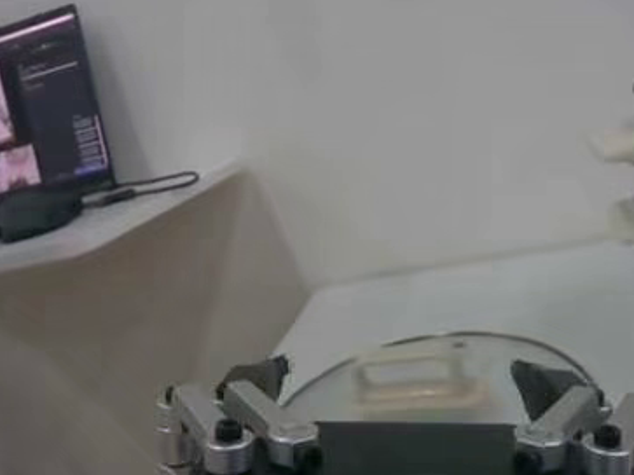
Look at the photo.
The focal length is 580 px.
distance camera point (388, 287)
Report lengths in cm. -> 75.9
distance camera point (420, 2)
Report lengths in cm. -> 69.1
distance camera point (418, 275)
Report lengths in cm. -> 76.8
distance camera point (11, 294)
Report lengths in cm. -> 104.7
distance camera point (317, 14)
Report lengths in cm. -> 73.5
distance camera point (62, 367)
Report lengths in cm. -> 106.3
